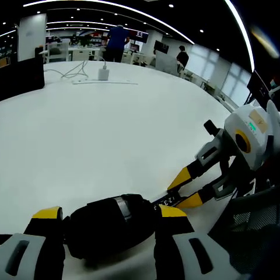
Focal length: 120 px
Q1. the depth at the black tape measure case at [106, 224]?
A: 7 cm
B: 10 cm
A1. A

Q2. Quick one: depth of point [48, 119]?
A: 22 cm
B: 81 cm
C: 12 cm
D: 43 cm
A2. A

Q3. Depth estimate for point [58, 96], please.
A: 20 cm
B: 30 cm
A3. B

